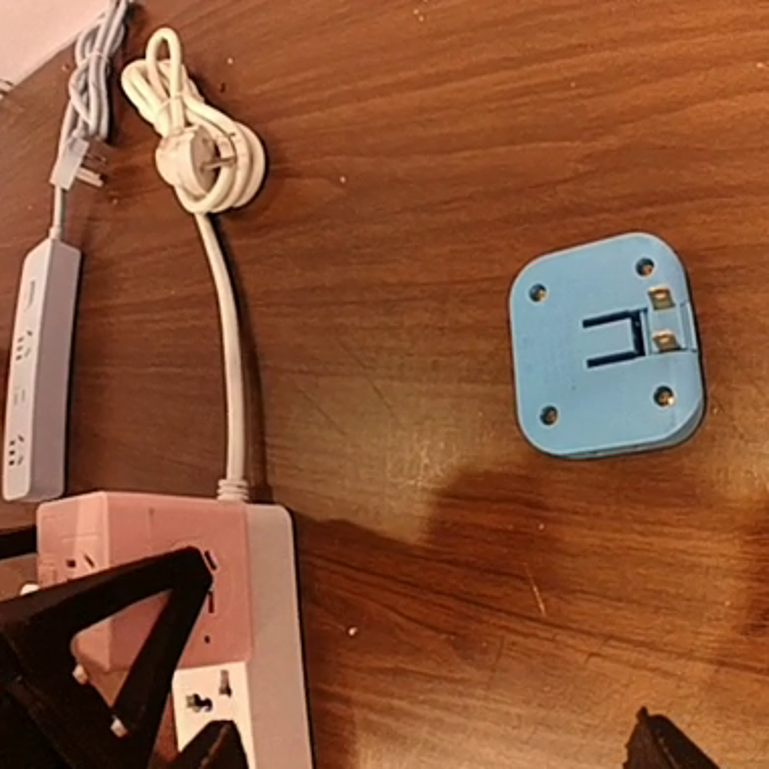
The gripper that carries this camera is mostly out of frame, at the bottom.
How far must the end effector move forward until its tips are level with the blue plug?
0.132 meters.
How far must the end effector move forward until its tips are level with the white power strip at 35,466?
0.255 meters.
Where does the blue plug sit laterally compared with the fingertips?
0.051 meters to the right.
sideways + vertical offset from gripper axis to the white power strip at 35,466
0.237 meters to the left, then 0.100 meters down.
